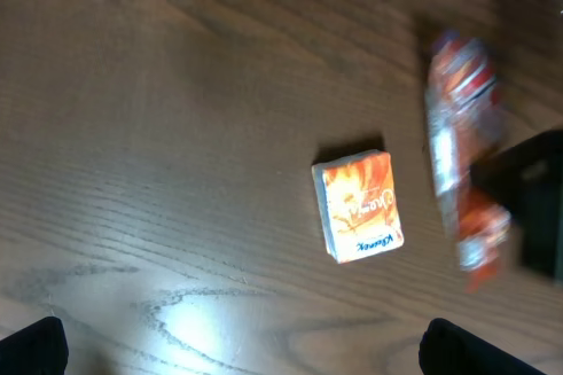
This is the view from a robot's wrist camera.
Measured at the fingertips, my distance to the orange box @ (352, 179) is 0.188 meters.
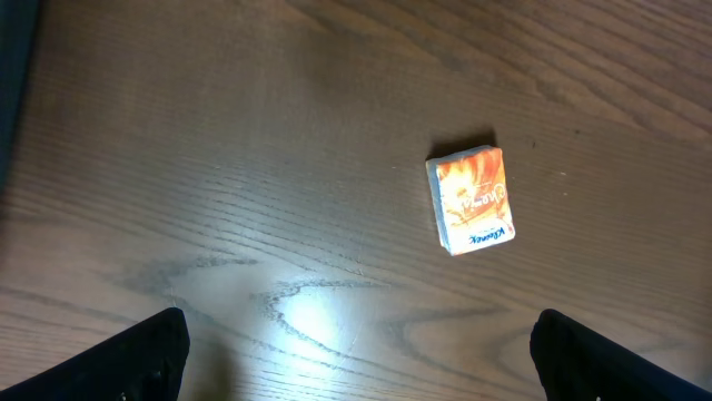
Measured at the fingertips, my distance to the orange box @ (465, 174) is 0.191 meters.
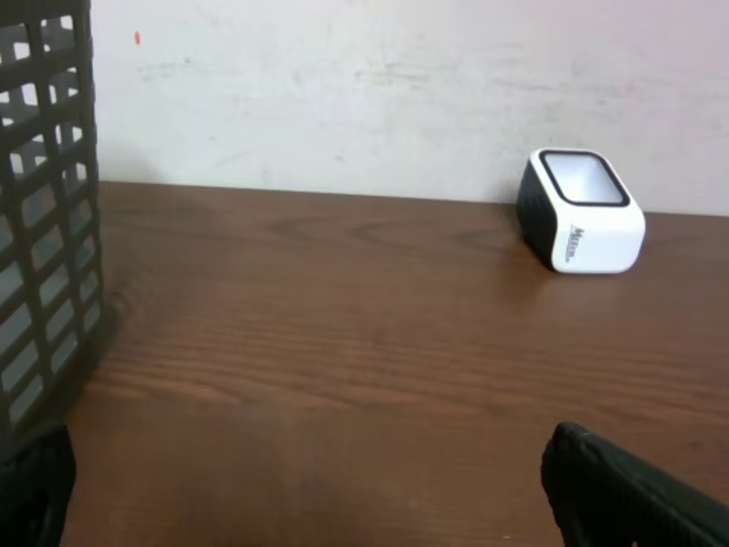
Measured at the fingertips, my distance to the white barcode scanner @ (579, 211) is 0.429 meters.
